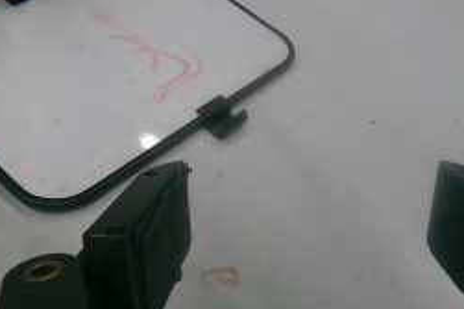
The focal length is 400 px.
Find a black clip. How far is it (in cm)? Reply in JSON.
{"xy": [222, 123], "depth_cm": 18.6}
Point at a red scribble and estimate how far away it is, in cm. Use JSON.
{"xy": [217, 276], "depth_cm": 15.0}
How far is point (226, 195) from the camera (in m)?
0.17
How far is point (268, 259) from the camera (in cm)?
15.8
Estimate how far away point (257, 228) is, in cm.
16.5
